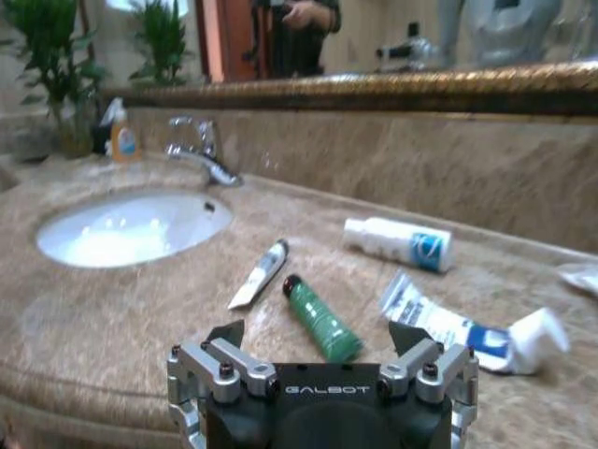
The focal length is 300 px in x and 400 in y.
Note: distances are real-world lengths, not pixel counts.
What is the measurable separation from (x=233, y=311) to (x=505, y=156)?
1.324ft

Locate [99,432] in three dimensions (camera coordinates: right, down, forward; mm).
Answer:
(-172, 129, 258)

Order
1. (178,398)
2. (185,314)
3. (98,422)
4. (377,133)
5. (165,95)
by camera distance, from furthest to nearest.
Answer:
(165,95) → (377,133) → (185,314) → (98,422) → (178,398)

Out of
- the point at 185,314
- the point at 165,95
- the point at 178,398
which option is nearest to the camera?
the point at 178,398

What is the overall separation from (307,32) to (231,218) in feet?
4.402

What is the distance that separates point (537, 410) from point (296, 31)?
1.697 meters

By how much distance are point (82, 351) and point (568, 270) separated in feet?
1.751

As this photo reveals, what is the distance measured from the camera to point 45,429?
272mm

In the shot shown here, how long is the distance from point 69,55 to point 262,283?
1188 mm

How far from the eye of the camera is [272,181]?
75.6cm

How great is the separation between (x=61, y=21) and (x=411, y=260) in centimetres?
128.9

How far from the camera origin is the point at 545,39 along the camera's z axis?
102.5 cm

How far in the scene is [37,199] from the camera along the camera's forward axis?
0.734 m

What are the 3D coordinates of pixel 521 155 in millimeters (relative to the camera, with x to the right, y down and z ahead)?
(303, -77, 415)

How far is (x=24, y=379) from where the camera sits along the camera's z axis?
276mm

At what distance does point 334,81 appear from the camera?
58.4 centimetres

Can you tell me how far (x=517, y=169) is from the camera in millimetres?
421

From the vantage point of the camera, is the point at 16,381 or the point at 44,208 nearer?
the point at 16,381

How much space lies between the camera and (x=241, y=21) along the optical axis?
2.420 m

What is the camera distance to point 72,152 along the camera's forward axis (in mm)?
1148

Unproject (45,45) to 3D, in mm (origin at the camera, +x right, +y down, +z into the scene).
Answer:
(-894, -484, 1056)

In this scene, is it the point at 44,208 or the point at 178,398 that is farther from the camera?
the point at 44,208

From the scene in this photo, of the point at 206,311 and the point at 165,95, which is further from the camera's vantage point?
the point at 165,95
